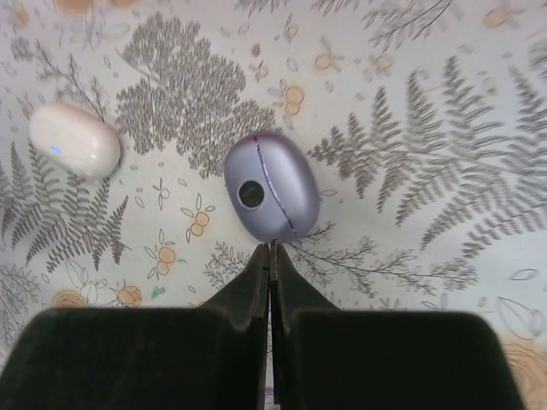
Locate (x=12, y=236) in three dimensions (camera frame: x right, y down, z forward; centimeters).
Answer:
(-20.6, 2.2, 26.2)

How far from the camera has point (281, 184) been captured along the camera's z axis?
0.175m

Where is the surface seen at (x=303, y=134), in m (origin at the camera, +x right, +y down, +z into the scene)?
(0.018, -0.043, 0.197)

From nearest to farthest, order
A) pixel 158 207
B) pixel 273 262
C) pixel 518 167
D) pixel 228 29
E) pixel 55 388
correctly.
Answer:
pixel 55 388 → pixel 273 262 → pixel 518 167 → pixel 228 29 → pixel 158 207

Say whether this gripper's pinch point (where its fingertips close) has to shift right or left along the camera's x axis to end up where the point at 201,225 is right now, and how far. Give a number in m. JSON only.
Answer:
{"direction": "left", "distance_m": 0.046}

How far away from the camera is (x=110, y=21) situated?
22.6 cm

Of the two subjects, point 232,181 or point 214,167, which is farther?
point 214,167

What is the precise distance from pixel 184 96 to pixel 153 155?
4.4cm

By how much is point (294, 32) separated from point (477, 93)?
0.105 metres

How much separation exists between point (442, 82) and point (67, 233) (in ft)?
0.877

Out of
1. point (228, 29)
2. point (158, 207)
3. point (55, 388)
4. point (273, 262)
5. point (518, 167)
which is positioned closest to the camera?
point (55, 388)

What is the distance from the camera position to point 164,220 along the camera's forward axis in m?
0.225

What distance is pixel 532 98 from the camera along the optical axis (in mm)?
166

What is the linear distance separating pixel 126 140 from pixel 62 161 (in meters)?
0.042

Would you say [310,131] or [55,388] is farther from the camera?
[310,131]

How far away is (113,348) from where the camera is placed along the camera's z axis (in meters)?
0.032

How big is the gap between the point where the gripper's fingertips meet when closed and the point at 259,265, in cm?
3.5

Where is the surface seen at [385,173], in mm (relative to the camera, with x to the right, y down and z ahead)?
(62, -19, 187)

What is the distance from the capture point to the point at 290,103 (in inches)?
7.79

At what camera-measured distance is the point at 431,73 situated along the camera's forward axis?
0.177m

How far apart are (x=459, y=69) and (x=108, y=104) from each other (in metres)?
0.219

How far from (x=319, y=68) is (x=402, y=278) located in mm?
128

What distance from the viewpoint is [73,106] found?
0.734 ft

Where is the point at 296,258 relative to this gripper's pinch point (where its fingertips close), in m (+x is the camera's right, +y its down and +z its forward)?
(0.015, 0.011, 0.054)

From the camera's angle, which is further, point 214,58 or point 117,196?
point 117,196

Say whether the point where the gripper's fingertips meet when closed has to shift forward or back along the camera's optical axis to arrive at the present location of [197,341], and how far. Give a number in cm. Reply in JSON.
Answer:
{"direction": "back", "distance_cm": 11.7}

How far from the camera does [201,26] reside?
20.9cm
